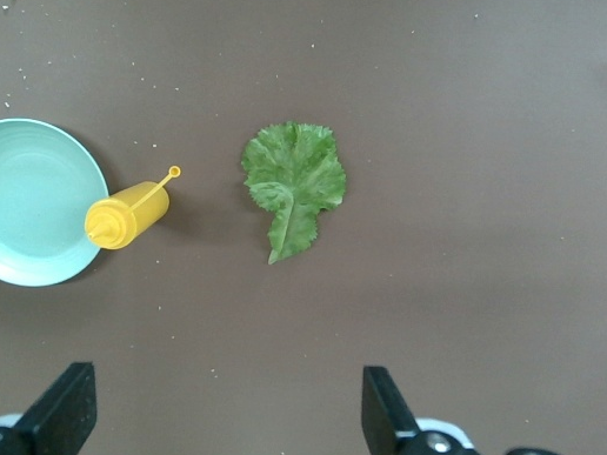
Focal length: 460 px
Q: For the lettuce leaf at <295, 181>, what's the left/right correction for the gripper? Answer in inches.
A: right 2.1 in
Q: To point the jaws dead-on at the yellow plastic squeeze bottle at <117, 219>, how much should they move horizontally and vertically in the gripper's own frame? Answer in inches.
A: left 4.5 in; up 1.0 in
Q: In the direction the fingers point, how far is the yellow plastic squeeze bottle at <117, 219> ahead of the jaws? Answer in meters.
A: 0.239 m
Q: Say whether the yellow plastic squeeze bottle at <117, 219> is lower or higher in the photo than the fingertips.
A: higher
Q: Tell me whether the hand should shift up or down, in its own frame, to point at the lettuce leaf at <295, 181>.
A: up
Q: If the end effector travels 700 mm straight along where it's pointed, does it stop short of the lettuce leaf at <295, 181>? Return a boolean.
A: false
